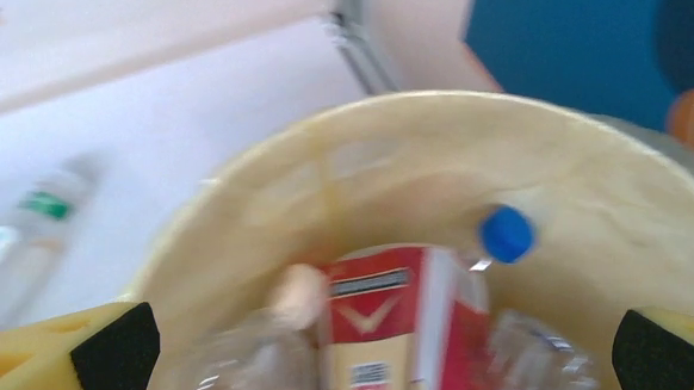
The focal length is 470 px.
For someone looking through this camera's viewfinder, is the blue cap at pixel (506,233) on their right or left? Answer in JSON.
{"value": "right"}
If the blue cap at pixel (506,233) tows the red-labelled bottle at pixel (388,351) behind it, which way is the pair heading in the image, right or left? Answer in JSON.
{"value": "right"}
